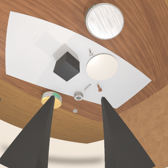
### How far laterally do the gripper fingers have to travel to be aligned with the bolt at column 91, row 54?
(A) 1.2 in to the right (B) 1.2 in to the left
A

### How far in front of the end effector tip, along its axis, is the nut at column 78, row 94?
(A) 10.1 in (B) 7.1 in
B

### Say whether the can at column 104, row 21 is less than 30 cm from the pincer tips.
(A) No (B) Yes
B

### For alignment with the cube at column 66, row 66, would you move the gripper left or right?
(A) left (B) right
A

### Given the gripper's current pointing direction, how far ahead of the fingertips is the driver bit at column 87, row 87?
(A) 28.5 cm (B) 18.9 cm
B

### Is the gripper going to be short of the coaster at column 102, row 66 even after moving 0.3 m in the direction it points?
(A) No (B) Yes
A

